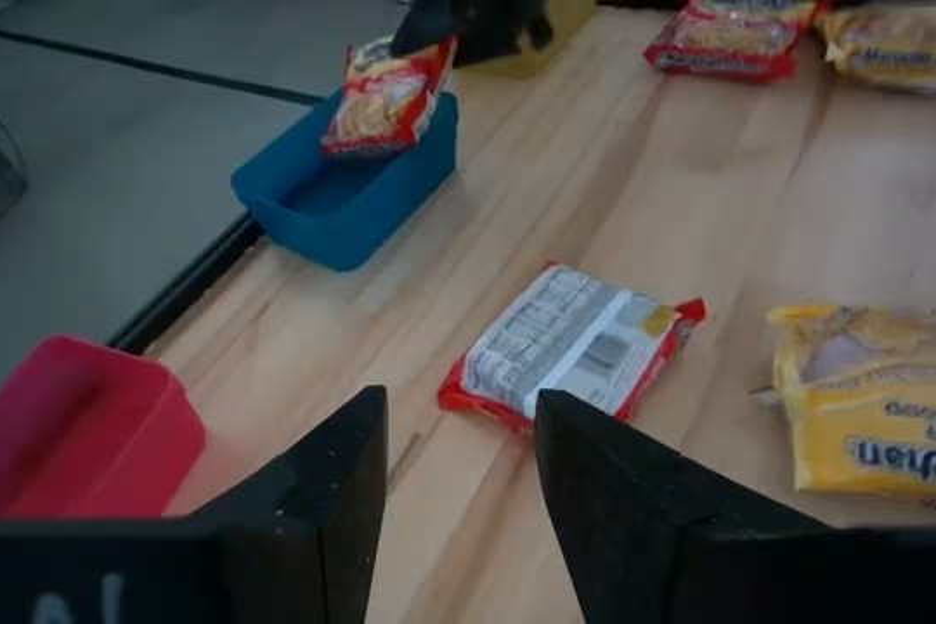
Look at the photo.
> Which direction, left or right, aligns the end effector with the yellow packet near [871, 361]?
right
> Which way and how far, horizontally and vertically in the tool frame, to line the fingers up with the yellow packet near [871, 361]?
right: 23.4cm, down: 6.8cm
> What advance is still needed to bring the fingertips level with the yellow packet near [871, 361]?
17.7cm
